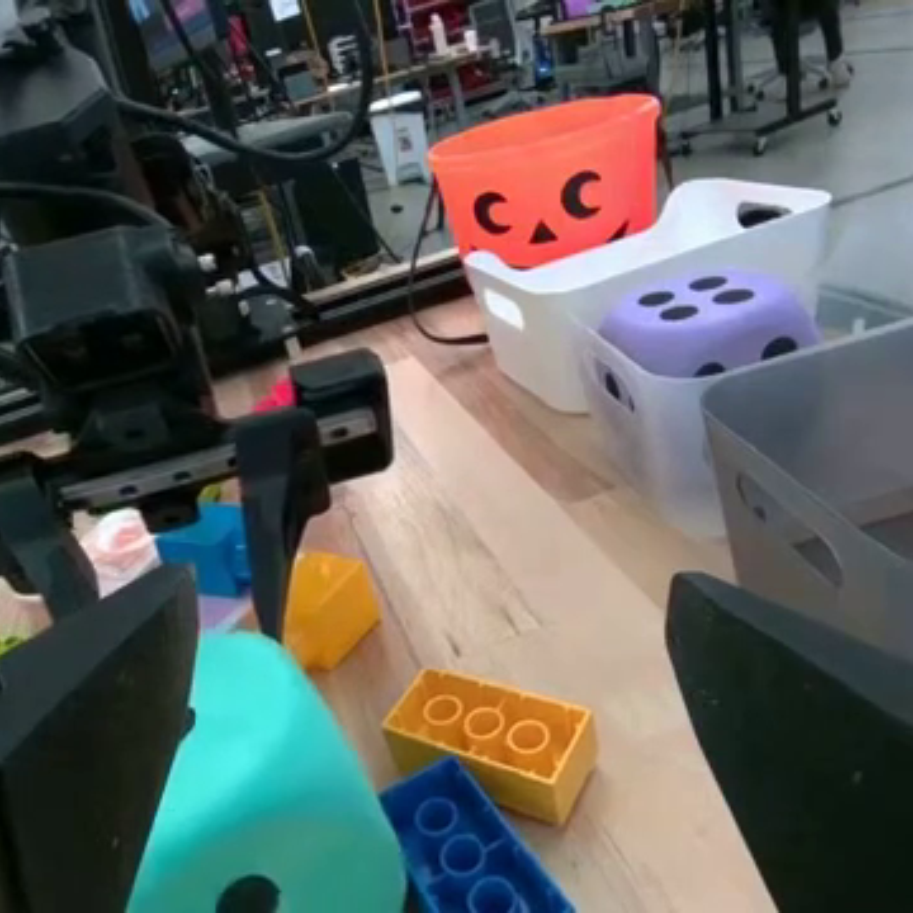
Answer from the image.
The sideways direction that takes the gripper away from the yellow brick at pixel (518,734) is left.
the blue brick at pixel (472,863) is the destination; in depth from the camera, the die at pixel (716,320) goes closer
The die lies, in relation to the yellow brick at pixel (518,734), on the right side of it in the image.
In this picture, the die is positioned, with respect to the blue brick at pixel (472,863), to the right.
